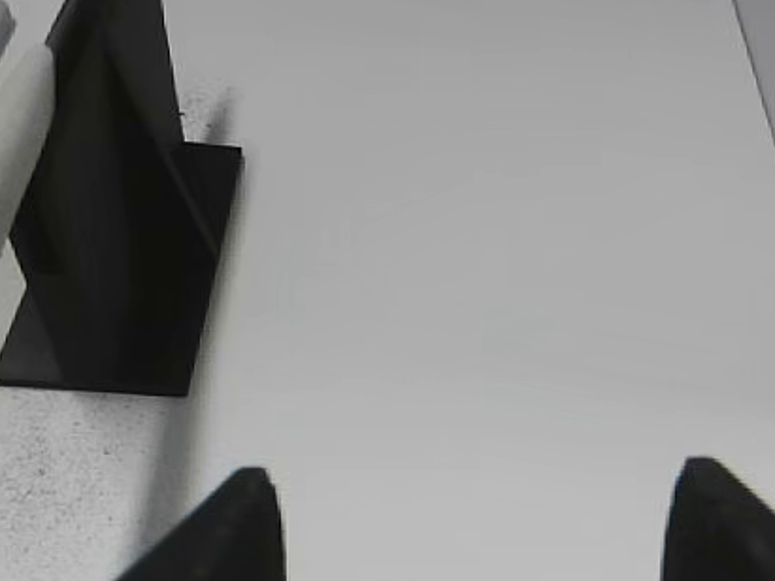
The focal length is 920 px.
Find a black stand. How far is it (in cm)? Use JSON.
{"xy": [119, 227], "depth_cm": 38.3}
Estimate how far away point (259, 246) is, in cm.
45.2
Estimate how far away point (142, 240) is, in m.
0.412
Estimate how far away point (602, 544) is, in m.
0.381
